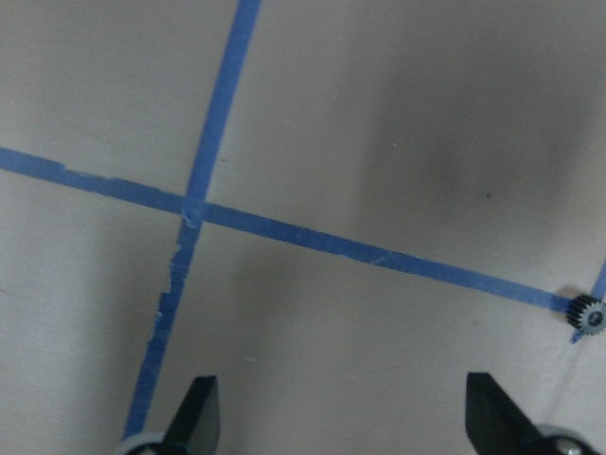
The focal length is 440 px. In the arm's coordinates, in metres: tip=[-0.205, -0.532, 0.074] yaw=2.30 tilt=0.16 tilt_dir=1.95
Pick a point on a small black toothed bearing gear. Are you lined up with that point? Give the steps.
Small black toothed bearing gear: at (585, 315)
Going straight down, the gripper lands at: (306, 310)
Gap right in the picture ~ 0.171 m
Gap up in the picture ~ -0.016 m
Picture right, in the arm's axes = (cos(yaw), sin(yaw)) = (cos(2.30), sin(2.30)) = (-0.666, 0.746)
Picture up, in the arm's axes = (-sin(yaw), cos(yaw)) = (-0.746, -0.666)
Move = gap right * picture right + gap up * picture up = 0.171 * (-0.666, 0.746) + (-0.016) * (-0.746, -0.666) = (-0.102, 0.138) m
Goal = tip + move = (-0.205, -0.532) + (-0.102, 0.138) = (-0.307, -0.394) m
Distance to move = sqrt((-0.102)**2 + 0.138**2) = 0.172 m
Lined up (within 0.02 m)? 0.172 >= 0.02, so no
